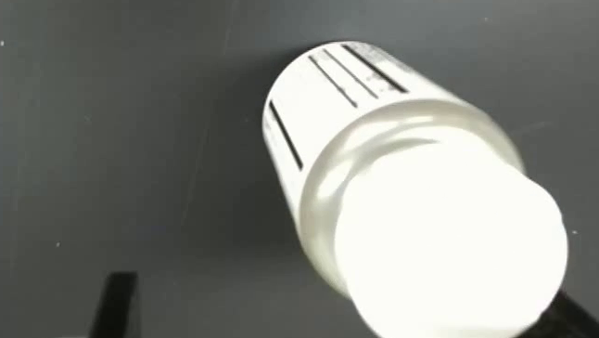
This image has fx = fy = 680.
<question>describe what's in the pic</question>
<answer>A white bottle with black lines on its label and a brightly overexposed cap end is on a dark grey surface, with dark gripper tips partly visible at the edges.</answer>
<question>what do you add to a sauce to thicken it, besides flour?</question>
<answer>cornstarch slurry</answer>
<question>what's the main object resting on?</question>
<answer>a dark grey surface</answer>
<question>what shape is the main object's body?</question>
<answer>roughly cylindrical</answer>
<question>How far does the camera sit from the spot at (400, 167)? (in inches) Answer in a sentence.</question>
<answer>It's 5.4 inches away.</answer>
